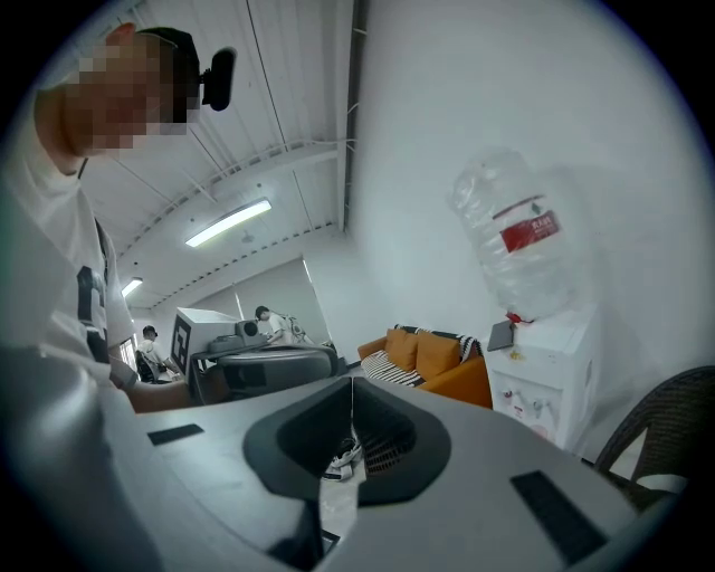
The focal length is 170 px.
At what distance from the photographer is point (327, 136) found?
146.5 centimetres

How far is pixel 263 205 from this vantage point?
64.99 inches

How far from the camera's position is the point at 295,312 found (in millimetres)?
3189

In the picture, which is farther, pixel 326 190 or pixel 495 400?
pixel 326 190

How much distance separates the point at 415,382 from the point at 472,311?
0.70 meters

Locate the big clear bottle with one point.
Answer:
[521, 241]

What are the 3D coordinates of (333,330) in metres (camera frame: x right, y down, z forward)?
(-0.398, 0.712, 3.068)

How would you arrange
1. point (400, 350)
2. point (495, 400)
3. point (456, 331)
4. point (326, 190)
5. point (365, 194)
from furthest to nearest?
point (326, 190)
point (365, 194)
point (400, 350)
point (456, 331)
point (495, 400)

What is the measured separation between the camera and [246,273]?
3.12 metres

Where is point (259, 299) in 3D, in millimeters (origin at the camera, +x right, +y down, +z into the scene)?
(-1932, 166, 3164)

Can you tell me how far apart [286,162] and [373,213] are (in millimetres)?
1126

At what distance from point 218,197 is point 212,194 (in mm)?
69

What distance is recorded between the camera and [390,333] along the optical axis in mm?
2277

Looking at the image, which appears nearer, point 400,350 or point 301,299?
point 400,350

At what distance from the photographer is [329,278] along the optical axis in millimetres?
3199

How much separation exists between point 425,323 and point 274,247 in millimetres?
3108

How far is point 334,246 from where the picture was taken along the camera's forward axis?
329.7 cm

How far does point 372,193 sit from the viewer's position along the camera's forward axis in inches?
65.99

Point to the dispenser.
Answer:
(553, 359)
